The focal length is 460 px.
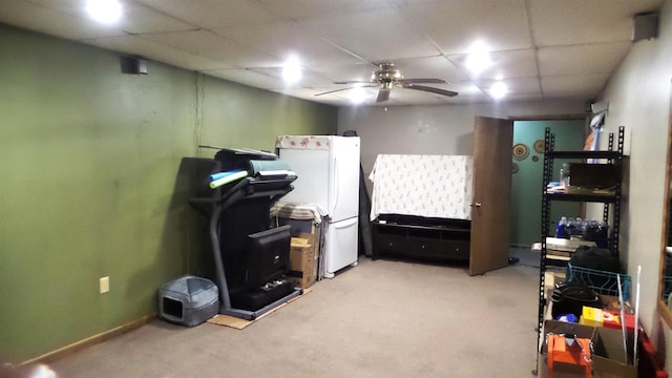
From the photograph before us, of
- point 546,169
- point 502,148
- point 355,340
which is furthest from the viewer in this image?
point 502,148

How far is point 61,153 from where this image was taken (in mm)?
3111

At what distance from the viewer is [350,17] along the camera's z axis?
2.44m

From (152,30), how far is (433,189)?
4.10 meters

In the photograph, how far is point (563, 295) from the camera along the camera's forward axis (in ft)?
7.96

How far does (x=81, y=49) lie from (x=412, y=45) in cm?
226

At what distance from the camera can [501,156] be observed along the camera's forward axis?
5.84 meters

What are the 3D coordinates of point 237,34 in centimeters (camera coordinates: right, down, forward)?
(-60, -95, 285)

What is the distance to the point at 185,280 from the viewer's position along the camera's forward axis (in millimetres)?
3984

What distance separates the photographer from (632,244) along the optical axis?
101 inches

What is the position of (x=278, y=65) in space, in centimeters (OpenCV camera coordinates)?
(-47, -102, 383)

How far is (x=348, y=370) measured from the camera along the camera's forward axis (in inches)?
121

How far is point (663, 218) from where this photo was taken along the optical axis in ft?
6.15

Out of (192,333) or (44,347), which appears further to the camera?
(192,333)

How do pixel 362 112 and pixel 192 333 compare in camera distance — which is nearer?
pixel 192 333

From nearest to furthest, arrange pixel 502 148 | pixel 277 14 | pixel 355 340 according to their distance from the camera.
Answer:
1. pixel 277 14
2. pixel 355 340
3. pixel 502 148

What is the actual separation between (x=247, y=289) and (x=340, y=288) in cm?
116

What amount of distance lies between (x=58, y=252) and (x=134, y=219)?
2.14 ft

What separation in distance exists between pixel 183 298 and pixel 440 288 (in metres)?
2.66

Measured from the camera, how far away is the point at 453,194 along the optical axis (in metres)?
5.92

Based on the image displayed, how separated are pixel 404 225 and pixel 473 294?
5.13ft

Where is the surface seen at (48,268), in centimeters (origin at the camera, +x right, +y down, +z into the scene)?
(-191, 53, 308)

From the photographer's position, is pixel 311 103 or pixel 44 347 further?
pixel 311 103
